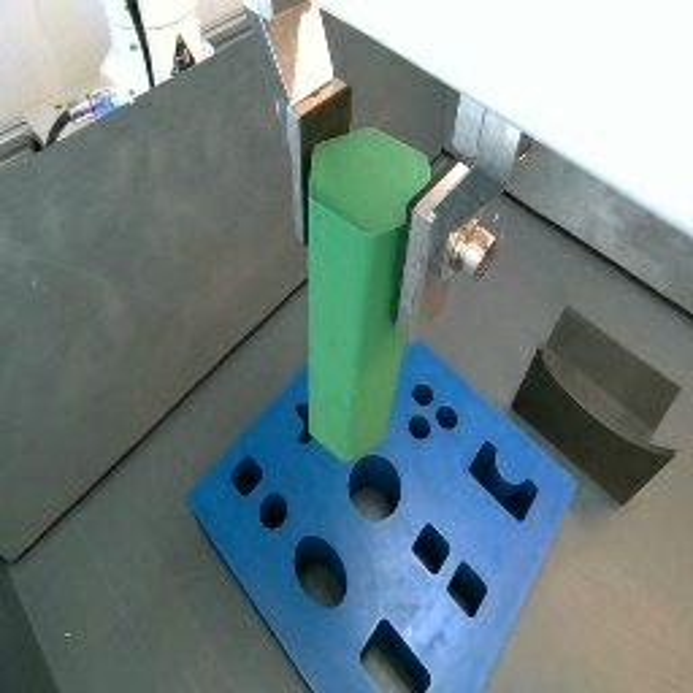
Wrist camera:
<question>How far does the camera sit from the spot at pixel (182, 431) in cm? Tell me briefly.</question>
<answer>Around 42.0 centimetres.</answer>
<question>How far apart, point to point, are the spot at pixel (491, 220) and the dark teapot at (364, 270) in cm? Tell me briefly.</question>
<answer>I can't find the dark teapot in this picture.</answer>
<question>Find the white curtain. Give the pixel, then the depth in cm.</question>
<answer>No white curtain in view, so I can't say.</answer>
